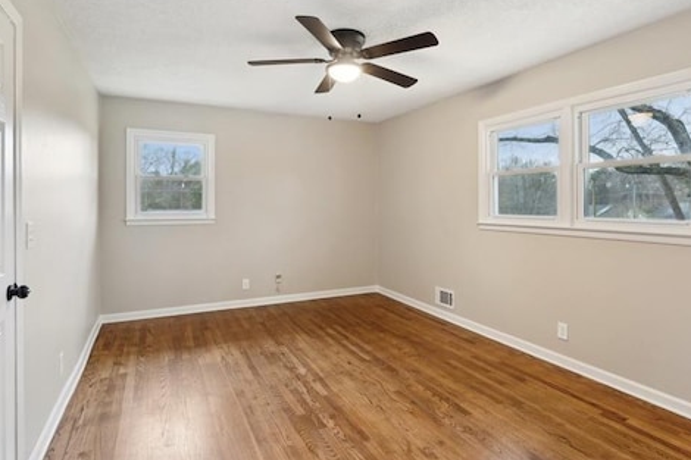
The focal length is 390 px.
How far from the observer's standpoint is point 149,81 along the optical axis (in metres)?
3.64

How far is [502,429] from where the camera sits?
7.98 ft

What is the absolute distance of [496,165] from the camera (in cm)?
392

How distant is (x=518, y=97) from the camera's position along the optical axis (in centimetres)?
354

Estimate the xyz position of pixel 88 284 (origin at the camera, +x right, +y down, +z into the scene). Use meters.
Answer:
(-2.28, 0.47, 3.48)

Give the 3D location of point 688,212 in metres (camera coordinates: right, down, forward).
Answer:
(2.18, -0.12, 2.57)

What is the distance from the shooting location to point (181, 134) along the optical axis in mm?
4489

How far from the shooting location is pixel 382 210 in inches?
222

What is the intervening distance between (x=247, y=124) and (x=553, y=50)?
3400 millimetres

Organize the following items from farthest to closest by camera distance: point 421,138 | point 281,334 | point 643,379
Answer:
point 421,138, point 281,334, point 643,379

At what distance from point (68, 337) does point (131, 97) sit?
272 cm

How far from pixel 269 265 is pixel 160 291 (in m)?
1.30

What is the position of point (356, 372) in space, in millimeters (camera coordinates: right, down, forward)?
(79, 1096, 3175)

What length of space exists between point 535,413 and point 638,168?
182 cm

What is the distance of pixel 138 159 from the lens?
14.3ft

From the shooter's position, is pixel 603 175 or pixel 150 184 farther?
pixel 150 184

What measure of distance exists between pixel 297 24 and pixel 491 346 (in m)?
3.19

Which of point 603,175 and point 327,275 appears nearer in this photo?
point 603,175

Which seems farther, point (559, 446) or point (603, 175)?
point (603, 175)

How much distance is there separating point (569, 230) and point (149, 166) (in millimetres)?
4291

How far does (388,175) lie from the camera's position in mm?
5496

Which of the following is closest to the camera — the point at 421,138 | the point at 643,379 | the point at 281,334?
the point at 643,379

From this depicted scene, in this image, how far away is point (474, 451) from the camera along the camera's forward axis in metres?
2.22
